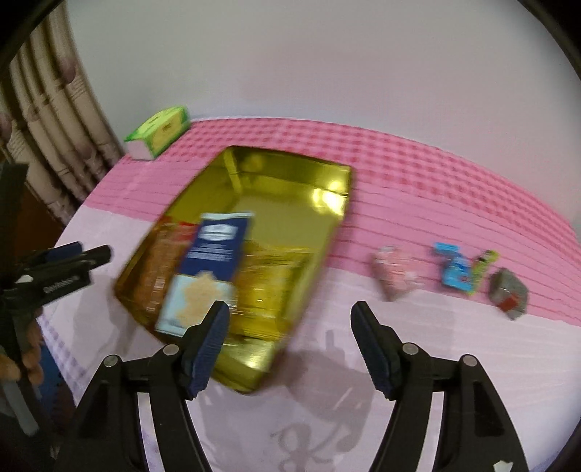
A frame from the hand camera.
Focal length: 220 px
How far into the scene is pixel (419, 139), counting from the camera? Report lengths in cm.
Roughly 32.3cm from the viewpoint.
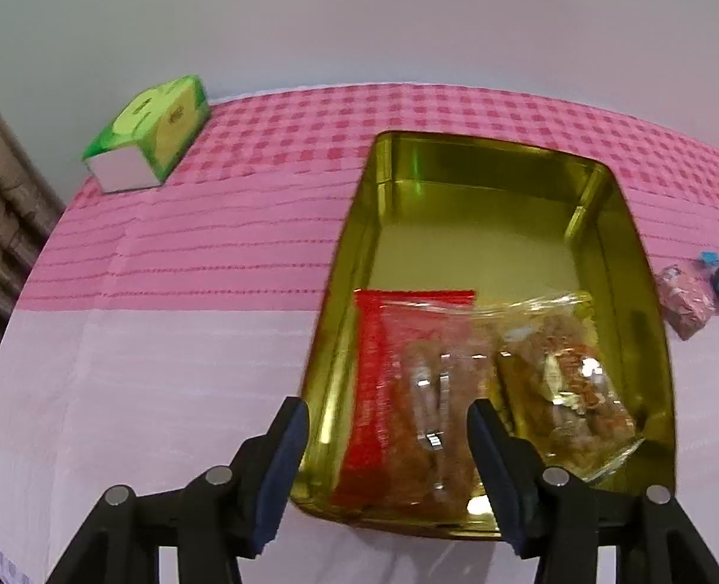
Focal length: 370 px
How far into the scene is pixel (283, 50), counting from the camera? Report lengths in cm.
Roughly 34.8cm from the viewpoint.
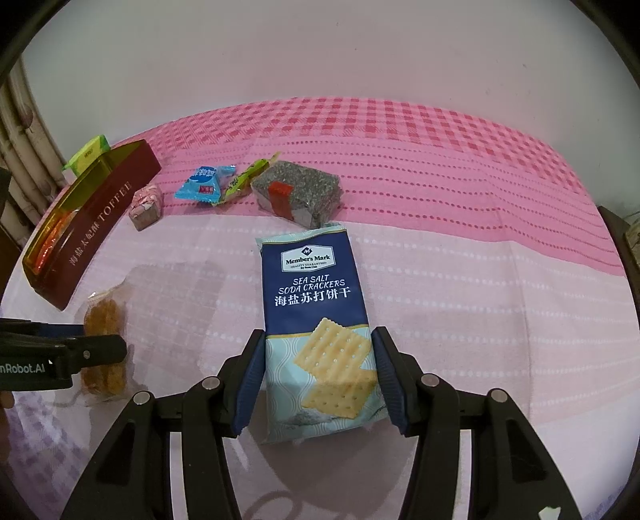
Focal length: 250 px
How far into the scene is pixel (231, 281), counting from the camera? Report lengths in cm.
Roughly 15.5cm from the viewpoint.
